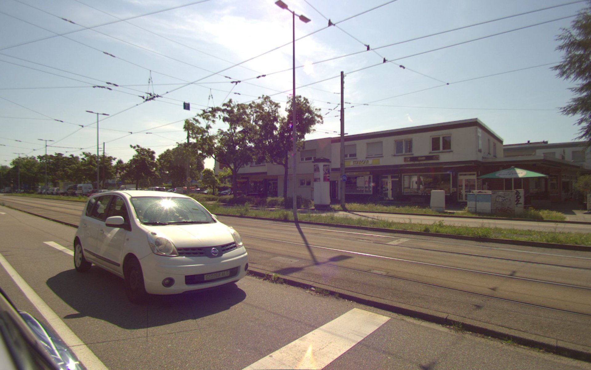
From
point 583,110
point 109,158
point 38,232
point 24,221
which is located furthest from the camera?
point 109,158

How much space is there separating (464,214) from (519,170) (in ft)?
20.7

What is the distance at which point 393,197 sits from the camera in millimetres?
31911

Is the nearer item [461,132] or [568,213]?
[568,213]

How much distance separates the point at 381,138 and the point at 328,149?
20.3 feet

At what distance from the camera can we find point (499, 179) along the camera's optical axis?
85.5 ft

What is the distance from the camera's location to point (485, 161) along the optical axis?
25724 millimetres

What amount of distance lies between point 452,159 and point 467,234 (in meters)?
18.3

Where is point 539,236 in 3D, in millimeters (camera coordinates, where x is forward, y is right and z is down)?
(8695, 7036, 1452)

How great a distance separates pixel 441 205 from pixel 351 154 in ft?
42.6

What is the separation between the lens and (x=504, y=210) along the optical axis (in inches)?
720

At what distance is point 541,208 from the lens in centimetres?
2115

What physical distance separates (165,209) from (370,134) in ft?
89.0

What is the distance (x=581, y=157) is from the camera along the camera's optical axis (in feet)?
118

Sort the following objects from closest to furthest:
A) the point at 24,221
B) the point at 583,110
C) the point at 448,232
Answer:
the point at 448,232
the point at 24,221
the point at 583,110

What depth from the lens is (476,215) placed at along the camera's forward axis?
18.6 meters

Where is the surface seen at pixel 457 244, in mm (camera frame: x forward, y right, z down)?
(8671, 4714, 1643)

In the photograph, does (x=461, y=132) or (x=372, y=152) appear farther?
(x=372, y=152)

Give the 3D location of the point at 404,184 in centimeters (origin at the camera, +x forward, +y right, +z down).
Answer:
(3034, 1116, 8)

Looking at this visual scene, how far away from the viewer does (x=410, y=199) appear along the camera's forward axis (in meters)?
29.9

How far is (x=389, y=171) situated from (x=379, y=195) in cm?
363

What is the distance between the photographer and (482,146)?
2605cm

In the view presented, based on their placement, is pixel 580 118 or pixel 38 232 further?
pixel 580 118
